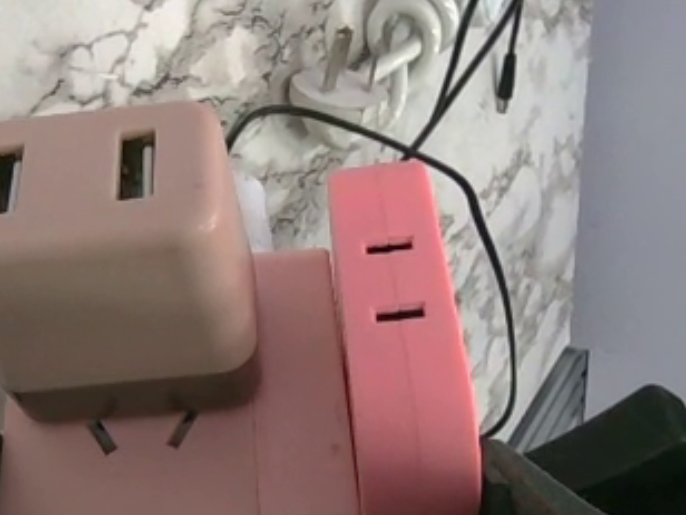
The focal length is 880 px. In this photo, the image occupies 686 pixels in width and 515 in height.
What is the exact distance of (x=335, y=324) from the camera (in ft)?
0.474

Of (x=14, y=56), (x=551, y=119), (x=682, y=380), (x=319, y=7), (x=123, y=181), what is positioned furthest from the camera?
(x=682, y=380)

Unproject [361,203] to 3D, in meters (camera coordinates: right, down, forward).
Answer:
(0.003, -0.008, 0.145)

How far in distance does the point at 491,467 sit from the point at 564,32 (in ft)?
1.800

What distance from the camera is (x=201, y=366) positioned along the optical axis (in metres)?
0.130

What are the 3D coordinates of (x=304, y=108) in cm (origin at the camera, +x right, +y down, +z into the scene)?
(-1.3, -4.9, 29.5)

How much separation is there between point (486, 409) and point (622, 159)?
0.908 ft

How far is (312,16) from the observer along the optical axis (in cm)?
31.0

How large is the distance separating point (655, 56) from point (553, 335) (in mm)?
229

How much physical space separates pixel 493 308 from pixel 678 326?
11.33 inches

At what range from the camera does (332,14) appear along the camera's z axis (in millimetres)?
324

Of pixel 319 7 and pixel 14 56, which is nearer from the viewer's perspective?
pixel 14 56

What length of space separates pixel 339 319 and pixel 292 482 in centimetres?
2.7

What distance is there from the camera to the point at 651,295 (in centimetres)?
77.3

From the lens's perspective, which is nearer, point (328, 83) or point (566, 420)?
point (328, 83)

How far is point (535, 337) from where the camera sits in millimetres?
679

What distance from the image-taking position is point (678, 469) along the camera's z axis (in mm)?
211

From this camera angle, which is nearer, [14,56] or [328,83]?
[14,56]

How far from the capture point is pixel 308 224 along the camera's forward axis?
0.327 m

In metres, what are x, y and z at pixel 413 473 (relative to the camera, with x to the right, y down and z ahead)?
(0.010, 0.030, 0.122)

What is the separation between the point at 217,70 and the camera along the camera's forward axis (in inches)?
10.38

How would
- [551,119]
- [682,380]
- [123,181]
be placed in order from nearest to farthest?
1. [123,181]
2. [551,119]
3. [682,380]

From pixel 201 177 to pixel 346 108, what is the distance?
0.182 metres
